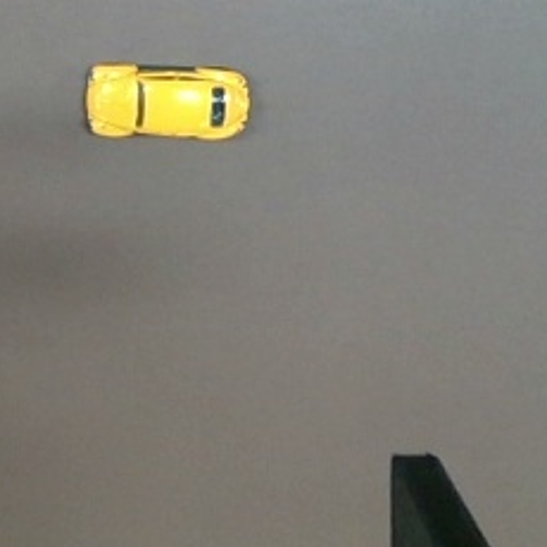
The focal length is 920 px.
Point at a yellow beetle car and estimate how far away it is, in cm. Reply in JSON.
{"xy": [134, 98], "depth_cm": 57.9}
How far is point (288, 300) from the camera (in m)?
0.632
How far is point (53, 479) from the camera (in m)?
0.657
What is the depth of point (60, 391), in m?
0.647
